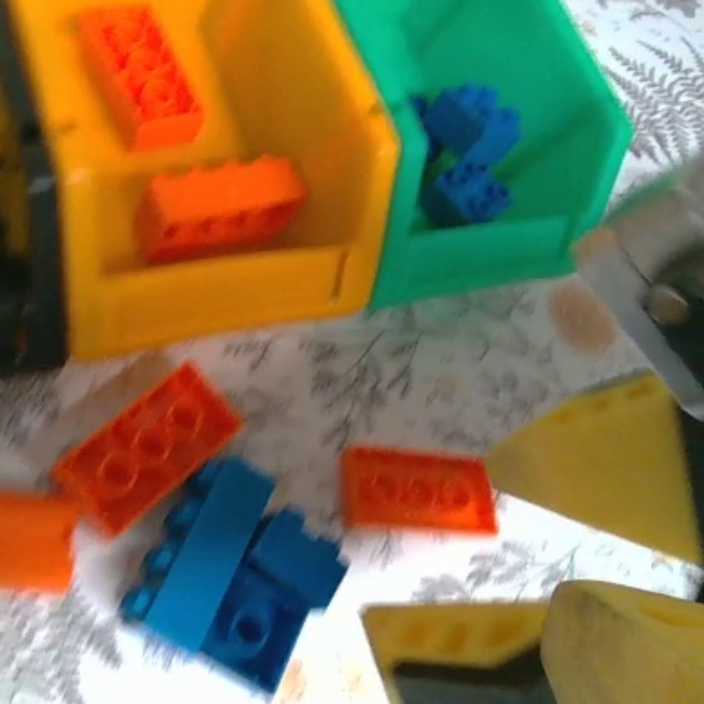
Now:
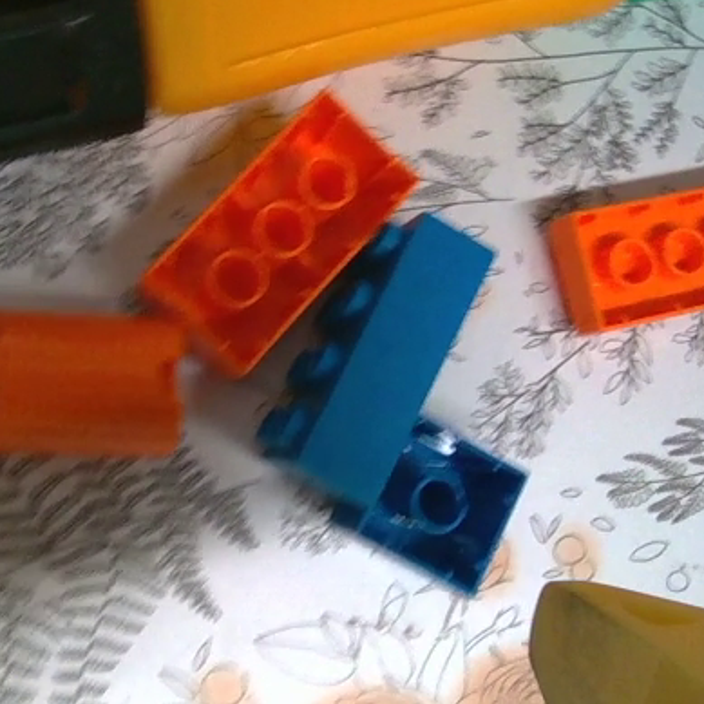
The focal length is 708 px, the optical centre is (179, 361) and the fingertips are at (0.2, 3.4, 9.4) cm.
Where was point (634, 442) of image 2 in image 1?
[391, 596]
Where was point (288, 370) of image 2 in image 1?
[144, 556]
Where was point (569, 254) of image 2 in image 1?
[341, 462]
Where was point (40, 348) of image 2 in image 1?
out of view
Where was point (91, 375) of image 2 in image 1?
[16, 532]
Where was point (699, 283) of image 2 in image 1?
[430, 513]
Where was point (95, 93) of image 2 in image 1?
[31, 344]
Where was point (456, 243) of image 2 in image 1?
[248, 478]
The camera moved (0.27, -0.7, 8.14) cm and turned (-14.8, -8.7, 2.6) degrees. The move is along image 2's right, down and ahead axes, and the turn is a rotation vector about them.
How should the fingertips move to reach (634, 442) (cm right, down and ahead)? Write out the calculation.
Match in image 1: (391, 596)
Lens distortion: small
Without the rotation = (391, 596) rotated by (14.8, 8.7, -2.6) degrees = (508, 400)
Shift in x = 508 - 634 = -126 px
Pixels from centre = 508 - 179 = 329 px
Depth = (focal length * move right - pixels from centre * move ahead) / shift = (708 * 0.27 - 329 * 8.14) / (-126) = (191.16 - 2678.06) / (-126) = -2486.9 / (-126) = 19.7 cm
Right of the camera ~ 12.8 cm
Down from the camera ~ 2.3 cm
From the fingertips = (right, down, depth) - fingertips = (12.8, 2.3, 19.7) - (0.2, 3.4, 9.4) = (12.6, -1.1, 10.3) cm
Between the fingers? no
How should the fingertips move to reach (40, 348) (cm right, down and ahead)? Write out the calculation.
Match in image 1: out of view, so can't triangulate
Depth by eye ~ 14.4 cm
Right of the camera = (x - centre x) * depth / focal length = (40 - 179) * 14.4 / 708 = -2.8 cm
Down from the camera = (y - centre y) * depth / focal length = (348 - 361) * 14.4 / 708 = -0.3 cm
From the fingertips = (right, down, depth) - fingertips = (-2.8, -0.3, 14.4) - (0.2, 3.4, 9.4) = (-3.0, -3.7, 5.0) cm
Between the fingers? no
